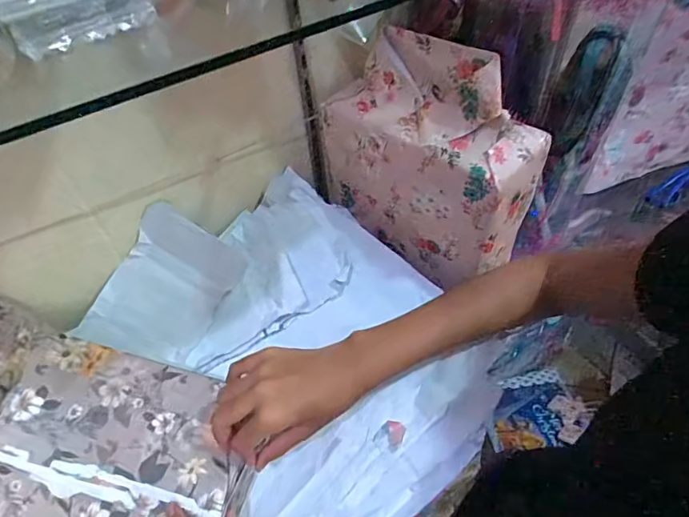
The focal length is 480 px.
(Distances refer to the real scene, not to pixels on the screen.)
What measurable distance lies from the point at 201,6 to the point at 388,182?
9.16 inches

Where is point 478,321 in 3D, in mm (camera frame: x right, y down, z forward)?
(124, 58, 446)

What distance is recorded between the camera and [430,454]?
45.3cm

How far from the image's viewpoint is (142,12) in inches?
8.04

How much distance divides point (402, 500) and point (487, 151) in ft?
1.05

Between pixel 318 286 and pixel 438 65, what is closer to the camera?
pixel 438 65

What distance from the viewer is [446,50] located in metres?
0.42

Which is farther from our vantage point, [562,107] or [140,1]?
[562,107]

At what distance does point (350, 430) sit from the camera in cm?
46.9

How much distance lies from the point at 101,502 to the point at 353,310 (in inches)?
11.60

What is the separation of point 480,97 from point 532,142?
69mm

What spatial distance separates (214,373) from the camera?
1.722 feet

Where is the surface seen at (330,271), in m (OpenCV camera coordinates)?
(-0.015, 0.015, 0.541)

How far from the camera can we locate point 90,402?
1.447 feet

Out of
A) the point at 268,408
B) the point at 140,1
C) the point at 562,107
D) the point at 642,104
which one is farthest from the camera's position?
the point at 642,104

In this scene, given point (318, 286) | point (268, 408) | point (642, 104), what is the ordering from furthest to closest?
point (642, 104)
point (318, 286)
point (268, 408)

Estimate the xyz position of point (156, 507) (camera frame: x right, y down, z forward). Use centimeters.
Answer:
(-15.3, 20.3, 39.4)

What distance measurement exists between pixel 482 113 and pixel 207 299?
355 millimetres

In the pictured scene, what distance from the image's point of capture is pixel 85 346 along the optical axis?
47.3 centimetres

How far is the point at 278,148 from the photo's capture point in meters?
0.55

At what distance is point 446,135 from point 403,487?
12.76 inches

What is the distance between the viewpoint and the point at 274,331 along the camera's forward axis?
1.751 feet

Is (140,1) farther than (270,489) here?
No
